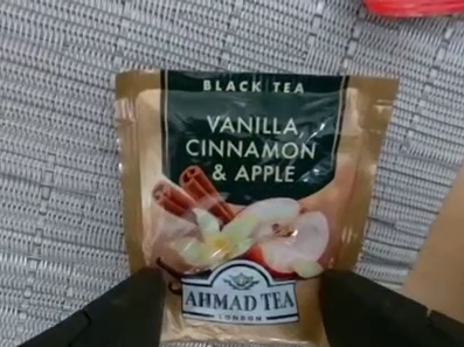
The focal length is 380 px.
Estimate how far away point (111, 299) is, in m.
0.079
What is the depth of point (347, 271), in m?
0.099
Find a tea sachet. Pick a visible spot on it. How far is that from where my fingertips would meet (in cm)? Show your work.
Where the fingertips would meet: at (240, 277), depth: about 10.9 cm
Tea sachet: at (251, 199), depth: about 8.8 cm
Ahead = object depth - fingertip depth = 8.8 - 10.9 = -2.1 cm
Right of the fingertips: about 0.1 cm
Down from the fingertips: about -2.2 cm
Distance = sqrt(ahead^2 + right^2 + down^2) = sqrt((-2.1)^2 + 0.1^2 + (-2.2)^2) = 3.0 cm
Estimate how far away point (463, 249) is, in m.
0.103
